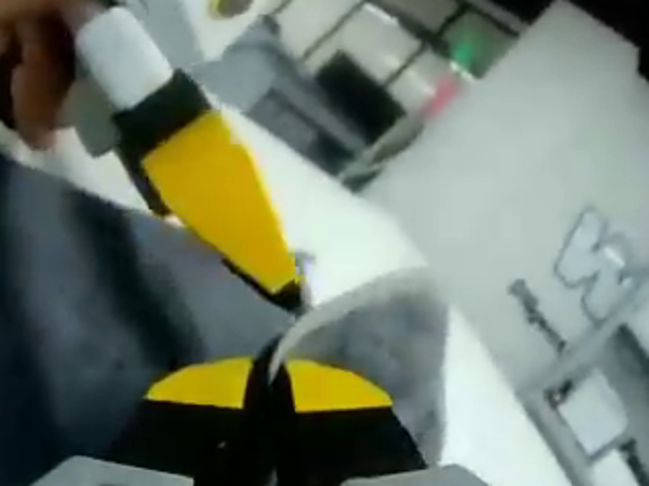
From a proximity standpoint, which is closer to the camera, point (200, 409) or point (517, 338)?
point (200, 409)

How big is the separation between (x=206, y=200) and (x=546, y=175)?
8.987 feet

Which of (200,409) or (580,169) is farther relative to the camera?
(580,169)

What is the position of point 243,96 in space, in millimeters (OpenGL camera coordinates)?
(-406, 741, -2071)

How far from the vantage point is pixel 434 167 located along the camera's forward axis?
2.747m

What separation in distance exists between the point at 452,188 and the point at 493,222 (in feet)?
1.153

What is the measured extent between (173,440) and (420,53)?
405.7 cm

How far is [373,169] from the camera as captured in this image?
2.784 metres

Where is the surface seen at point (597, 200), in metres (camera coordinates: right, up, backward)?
(1.692, 0.172, -2.278)

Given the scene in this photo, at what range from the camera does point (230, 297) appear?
0.848 feet

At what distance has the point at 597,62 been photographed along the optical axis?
2.300 meters

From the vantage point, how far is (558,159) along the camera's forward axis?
2414mm

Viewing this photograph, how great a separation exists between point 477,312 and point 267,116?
1701mm

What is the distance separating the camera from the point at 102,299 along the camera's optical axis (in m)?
0.168

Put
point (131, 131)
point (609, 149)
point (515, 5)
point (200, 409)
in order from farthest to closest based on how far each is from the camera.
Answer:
point (515, 5)
point (609, 149)
point (131, 131)
point (200, 409)

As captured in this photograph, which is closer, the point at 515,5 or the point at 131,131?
the point at 131,131

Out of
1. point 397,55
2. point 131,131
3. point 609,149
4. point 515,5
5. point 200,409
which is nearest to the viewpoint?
point 200,409

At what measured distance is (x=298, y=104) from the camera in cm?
227.3

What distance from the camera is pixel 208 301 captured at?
235 millimetres

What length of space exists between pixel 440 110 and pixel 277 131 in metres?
1.059

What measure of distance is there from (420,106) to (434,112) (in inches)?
4.10

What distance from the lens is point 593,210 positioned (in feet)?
7.493

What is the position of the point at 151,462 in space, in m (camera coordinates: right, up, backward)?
(-0.028, -0.040, -0.065)
